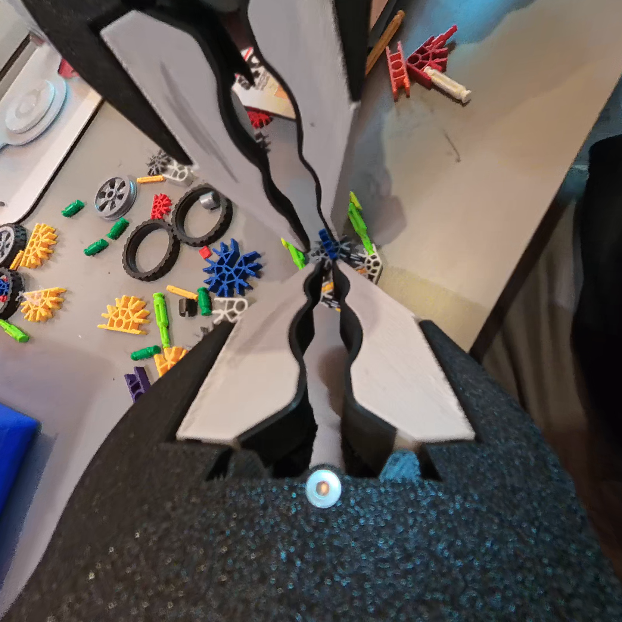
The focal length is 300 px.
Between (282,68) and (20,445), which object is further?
(20,445)

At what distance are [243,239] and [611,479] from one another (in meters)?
0.274

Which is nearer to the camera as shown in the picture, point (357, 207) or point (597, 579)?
point (597, 579)

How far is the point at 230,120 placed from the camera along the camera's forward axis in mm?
105

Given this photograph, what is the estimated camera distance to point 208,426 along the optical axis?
68 mm

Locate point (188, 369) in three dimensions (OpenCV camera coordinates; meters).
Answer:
(-0.032, 0.015, 0.082)

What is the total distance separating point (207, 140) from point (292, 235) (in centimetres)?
5.1

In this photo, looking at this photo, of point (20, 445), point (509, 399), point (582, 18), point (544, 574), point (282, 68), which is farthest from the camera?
point (20, 445)

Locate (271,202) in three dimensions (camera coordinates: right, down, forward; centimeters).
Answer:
(-1.6, -4.6, 12.6)

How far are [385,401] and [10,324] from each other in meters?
0.305

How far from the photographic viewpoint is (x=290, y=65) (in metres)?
0.090

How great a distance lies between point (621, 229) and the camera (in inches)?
6.66

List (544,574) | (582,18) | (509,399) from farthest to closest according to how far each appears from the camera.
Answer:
(582,18), (509,399), (544,574)

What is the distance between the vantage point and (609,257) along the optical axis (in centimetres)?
17.4

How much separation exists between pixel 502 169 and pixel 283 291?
13.0cm

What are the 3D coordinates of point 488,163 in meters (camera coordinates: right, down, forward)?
(0.093, -0.077, 0.147)

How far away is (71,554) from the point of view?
5.2 cm

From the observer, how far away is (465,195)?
0.148 metres

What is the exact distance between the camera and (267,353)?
0.085 meters

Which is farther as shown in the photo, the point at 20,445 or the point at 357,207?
the point at 20,445

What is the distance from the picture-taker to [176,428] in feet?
0.224

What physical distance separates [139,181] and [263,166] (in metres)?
0.171

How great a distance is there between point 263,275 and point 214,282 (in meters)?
0.030
